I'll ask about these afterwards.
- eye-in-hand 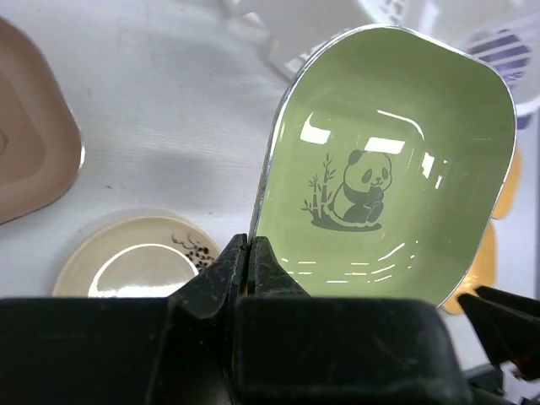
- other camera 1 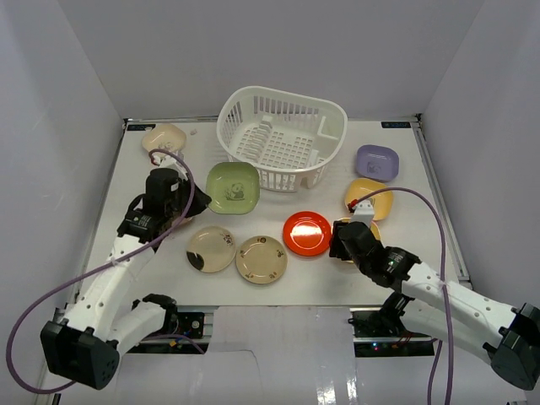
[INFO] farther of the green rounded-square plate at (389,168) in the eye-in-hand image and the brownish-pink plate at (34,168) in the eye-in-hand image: the brownish-pink plate
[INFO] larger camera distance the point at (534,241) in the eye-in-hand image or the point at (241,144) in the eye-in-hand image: the point at (534,241) in the eye-in-hand image
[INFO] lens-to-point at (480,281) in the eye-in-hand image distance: 53cm
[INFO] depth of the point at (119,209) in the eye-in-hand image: 29cm
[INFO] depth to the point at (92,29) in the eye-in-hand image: 28cm
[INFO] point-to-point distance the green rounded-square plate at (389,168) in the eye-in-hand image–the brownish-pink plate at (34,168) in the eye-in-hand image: 26cm
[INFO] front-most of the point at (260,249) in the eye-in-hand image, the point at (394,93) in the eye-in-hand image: the point at (260,249) in the eye-in-hand image
